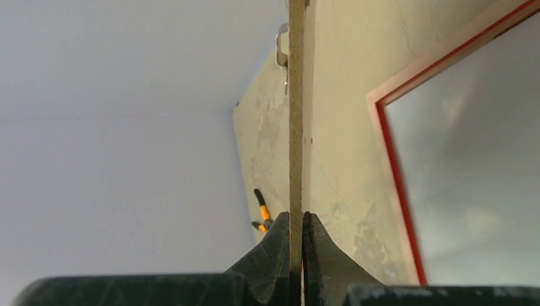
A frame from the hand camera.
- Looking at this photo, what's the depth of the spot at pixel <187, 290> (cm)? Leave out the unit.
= 3.4
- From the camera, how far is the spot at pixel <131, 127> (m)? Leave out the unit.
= 1.023
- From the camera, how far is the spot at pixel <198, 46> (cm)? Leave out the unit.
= 76.1
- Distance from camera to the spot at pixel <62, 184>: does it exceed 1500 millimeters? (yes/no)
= No.
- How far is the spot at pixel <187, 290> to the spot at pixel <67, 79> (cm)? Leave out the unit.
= 87.6
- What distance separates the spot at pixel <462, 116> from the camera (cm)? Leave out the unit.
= 36.1
